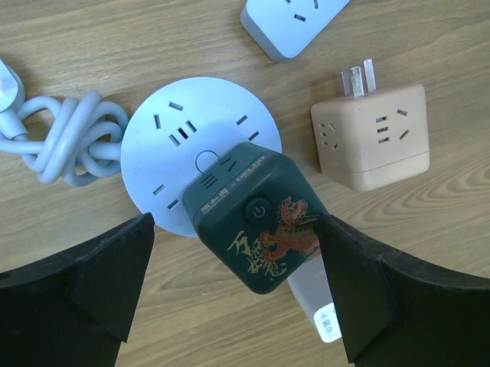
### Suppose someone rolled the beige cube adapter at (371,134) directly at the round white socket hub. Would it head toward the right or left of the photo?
Left

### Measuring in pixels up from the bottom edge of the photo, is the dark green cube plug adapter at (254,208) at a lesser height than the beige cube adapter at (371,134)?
Yes

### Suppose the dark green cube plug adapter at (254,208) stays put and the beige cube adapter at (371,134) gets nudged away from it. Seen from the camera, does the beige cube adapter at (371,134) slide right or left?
Right

